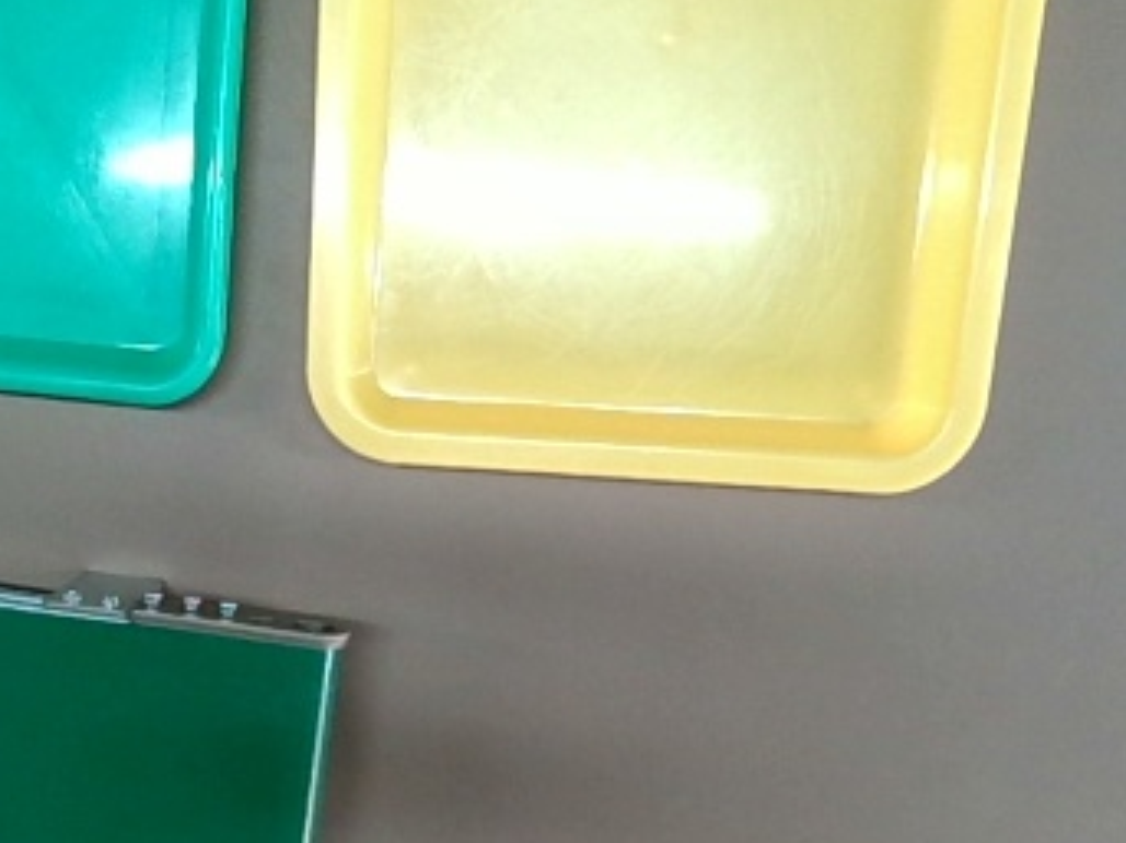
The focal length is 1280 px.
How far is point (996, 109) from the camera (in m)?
0.47
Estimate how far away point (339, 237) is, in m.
0.49
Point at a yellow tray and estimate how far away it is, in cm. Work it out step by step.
Location: (677, 67)
Opposite edges: (321, 126), (1019, 149)
Size in the image = sqrt((1019 - 321)^2 + (149 - 126)^2) = 698 px
True size ≈ 26.2 cm
Depth = focal length * true size / size in the image = 1280 * 26.2 / 698 = 48.0 cm
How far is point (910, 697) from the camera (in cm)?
54.3
